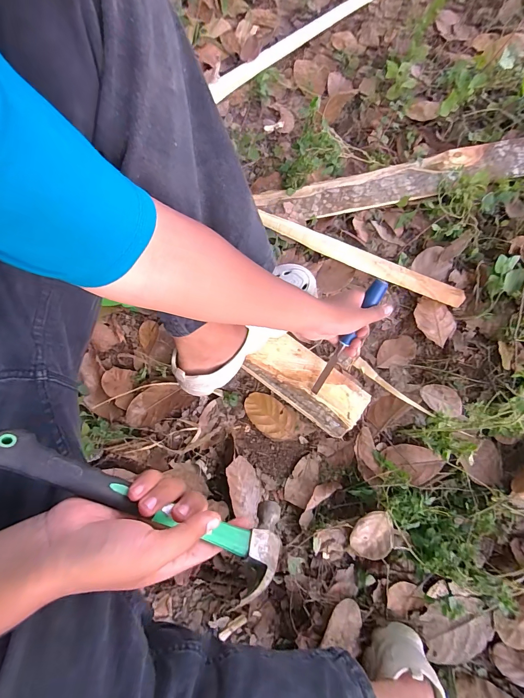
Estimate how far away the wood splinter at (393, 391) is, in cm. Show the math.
Edges: (357, 359), (430, 416)
True size ≈ 17.1 cm
Size in the image = √((430 - 357)² + (416 - 359)²) = 93 px
Focal length ≈ 330 px
Depth = focal length · true size / size in the image = 330 · 17.1 / 93 = 60.7 cm
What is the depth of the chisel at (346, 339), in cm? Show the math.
Edges: (384, 281), (311, 391)
True size ≈ 20.8 cm
Size in the image = √((384 - 311)² + (391 - 281)²) = 132 px
Depth = focal length · true size / size in the image = 330 · 20.8 / 132 = 52.0 cm
